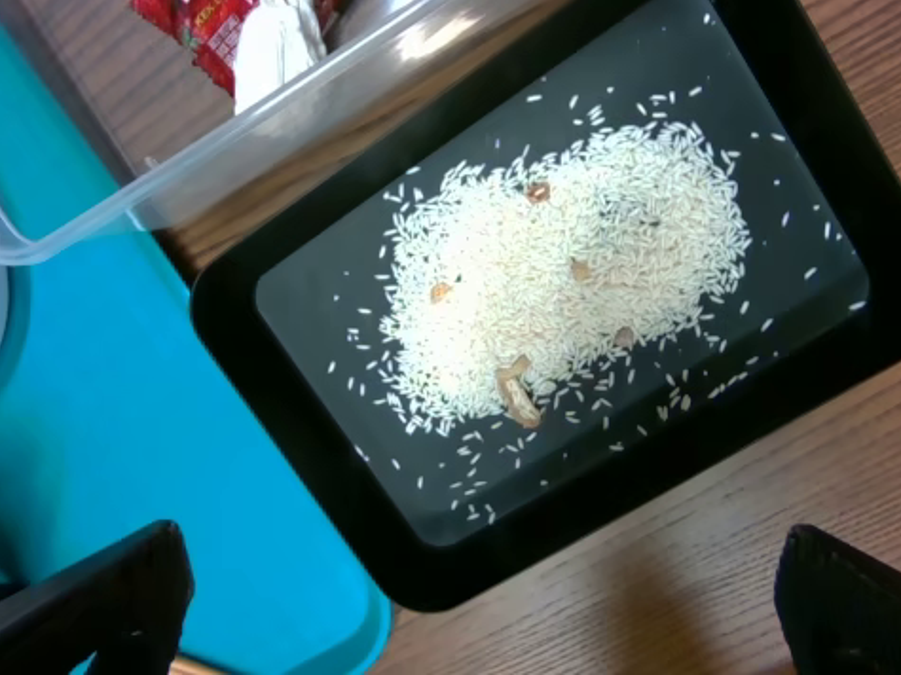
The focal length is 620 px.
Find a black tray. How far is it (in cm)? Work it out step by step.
Pixel: (626, 48)
Edge pixels: (275, 440), (856, 112)
Size in the image = √((856 − 275)² + (440 − 112)²) = 667 px
Physical size ≈ 27.5 cm
Depth = focal length × physical size ÷ size in the image = 620 × 27.5 ÷ 667 = 25.6 cm
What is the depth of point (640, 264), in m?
0.280
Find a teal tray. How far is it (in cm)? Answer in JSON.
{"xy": [103, 438], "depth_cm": 32.4}
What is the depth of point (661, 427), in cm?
29.7
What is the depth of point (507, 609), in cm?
32.6
